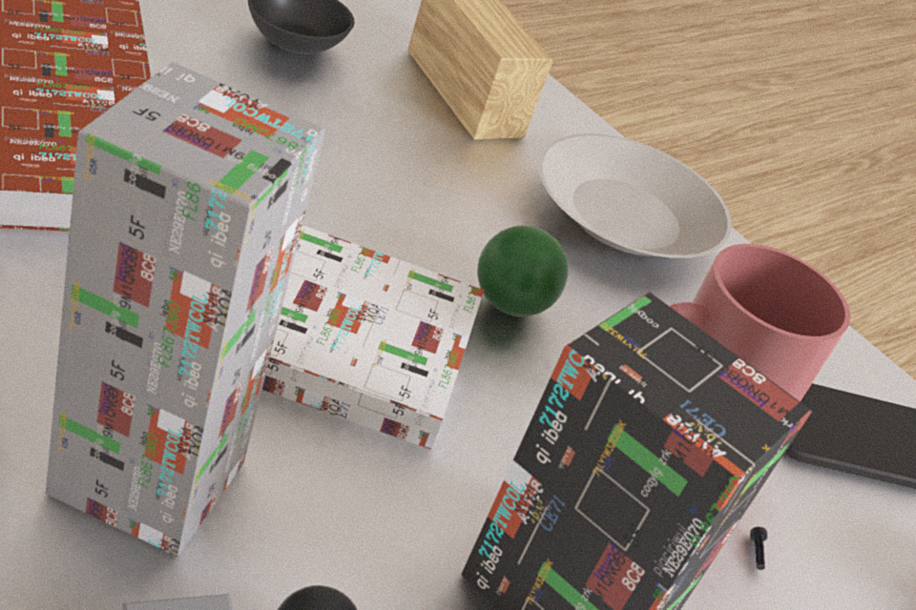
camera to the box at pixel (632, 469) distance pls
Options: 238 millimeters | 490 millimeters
490 millimeters
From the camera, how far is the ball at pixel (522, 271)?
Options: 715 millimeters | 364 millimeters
715 millimeters
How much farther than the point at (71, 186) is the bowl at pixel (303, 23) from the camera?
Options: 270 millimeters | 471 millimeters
270 millimeters
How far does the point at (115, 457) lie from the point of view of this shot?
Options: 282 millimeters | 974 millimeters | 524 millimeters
524 millimeters
